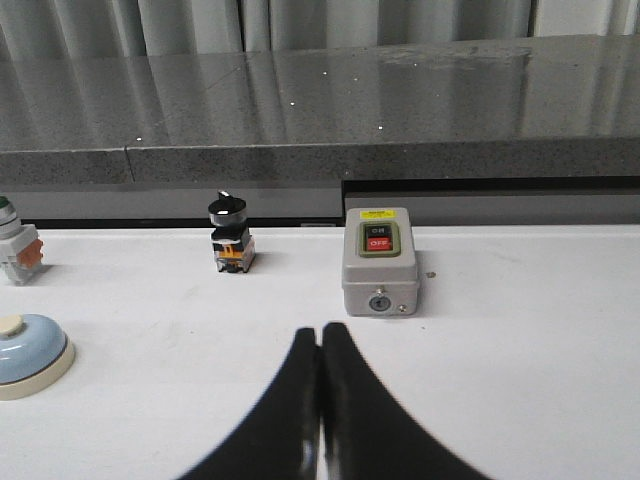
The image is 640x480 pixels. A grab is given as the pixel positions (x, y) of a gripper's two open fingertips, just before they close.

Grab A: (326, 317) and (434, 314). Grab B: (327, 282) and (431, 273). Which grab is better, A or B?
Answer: B

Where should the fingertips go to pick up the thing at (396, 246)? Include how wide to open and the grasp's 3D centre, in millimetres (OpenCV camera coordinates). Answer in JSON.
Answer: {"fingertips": [[332, 263], [425, 262]], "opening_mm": 79, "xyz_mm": [53, 30, 421]}

